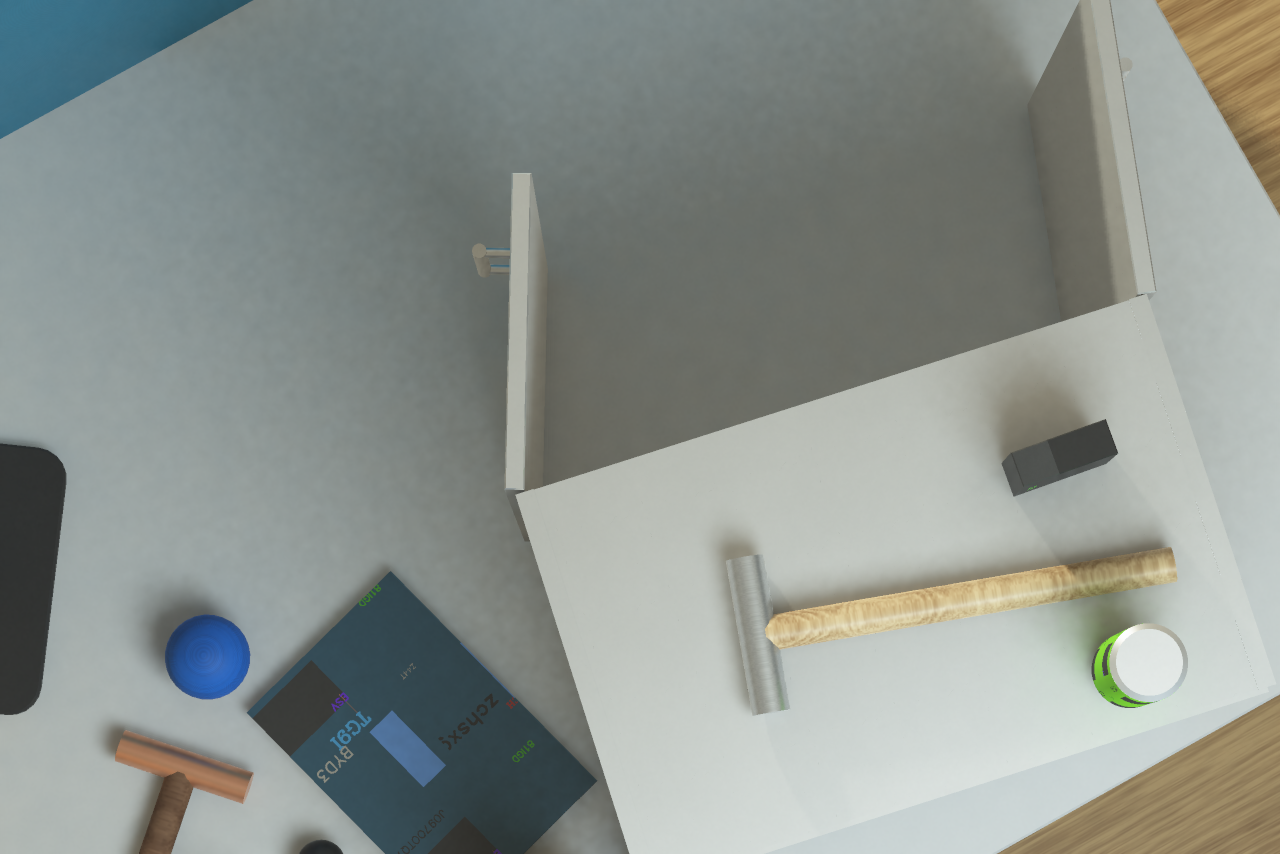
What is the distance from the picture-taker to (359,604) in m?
3.73

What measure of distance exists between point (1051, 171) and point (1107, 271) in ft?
0.96

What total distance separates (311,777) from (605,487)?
602mm

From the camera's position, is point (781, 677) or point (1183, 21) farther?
point (1183, 21)

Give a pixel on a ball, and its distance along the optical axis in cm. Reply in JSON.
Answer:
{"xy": [207, 657], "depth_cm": 367.2}

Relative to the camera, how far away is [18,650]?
373.2 centimetres

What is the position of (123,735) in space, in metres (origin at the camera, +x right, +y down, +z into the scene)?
(-0.419, 0.250, 3.712)

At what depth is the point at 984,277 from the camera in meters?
3.77

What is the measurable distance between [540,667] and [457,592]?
0.301 feet

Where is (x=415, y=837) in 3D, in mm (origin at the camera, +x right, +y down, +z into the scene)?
(-182, 333, 3713)

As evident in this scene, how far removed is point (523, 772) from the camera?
371.8 cm

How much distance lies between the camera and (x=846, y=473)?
3.22 meters

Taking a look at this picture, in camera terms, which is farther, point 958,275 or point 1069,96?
point 958,275

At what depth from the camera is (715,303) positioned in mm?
3768

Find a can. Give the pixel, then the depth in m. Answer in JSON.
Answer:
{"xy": [1140, 666], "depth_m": 3.076}

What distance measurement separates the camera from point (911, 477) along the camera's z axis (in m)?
3.22

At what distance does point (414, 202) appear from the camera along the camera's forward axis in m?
3.78

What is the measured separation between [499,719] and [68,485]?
0.40m

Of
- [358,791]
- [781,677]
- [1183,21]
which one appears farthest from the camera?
[1183,21]
